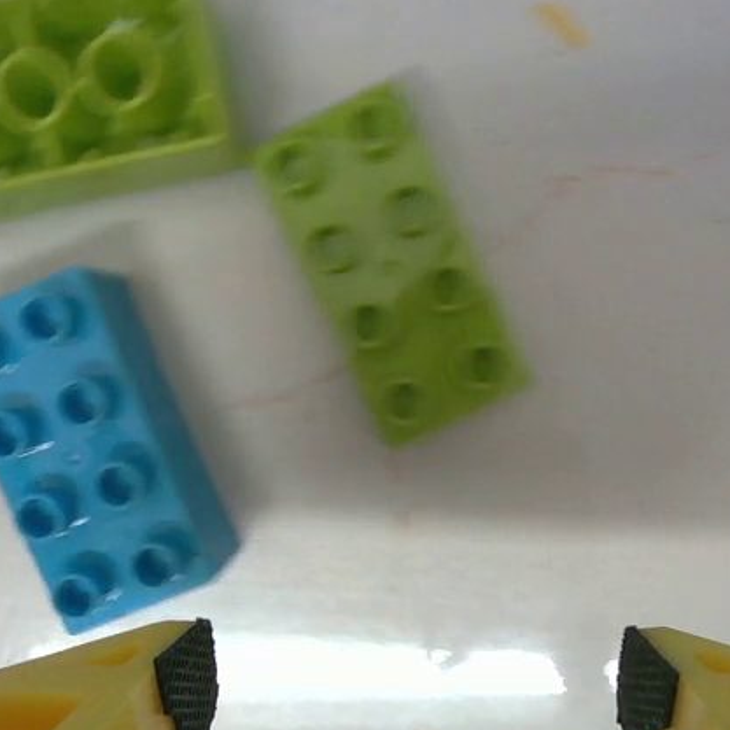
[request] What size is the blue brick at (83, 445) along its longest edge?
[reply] 6.2 centimetres
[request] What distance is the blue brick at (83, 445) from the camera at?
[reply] 12.5 centimetres
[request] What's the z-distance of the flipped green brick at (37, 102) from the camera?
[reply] 12.1 centimetres
